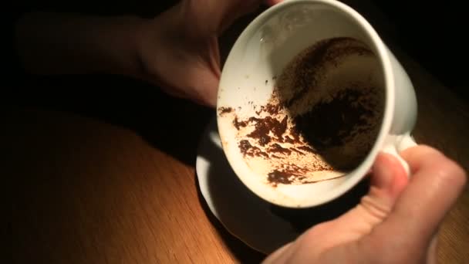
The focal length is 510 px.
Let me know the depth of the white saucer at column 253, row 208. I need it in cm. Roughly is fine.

It's about 31 cm away.

